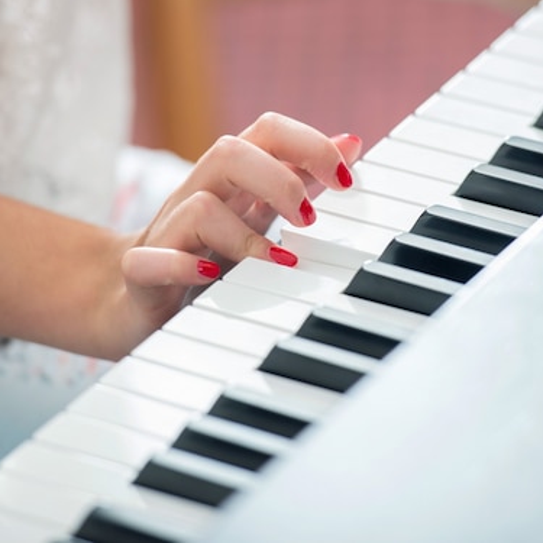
Checking: how far is the white piano key @ 100,482 from my camera right now? I need it in cm. Number only.
122
What depth would a depth sensor at the camera report for the point at 519,410? I need it in cm. Number only.
119
Distance of the black piano key @ 511,190 relative to the white piano key @ 100,482? I need it in cm. Number only.
37
Which of the point at 498,355 and the black piano key @ 511,190 is the camera farther from?
black piano key @ 511,190
The point at 52,290 or the point at 242,446, which one's closer?
point at 242,446
Next, the distance between the point at 52,290 and the point at 519,410. I need it in cm. Number only.
45
What's the length of the vector from the point at 242,446 to the point at 498,355? I need it in cm. Number only.
16
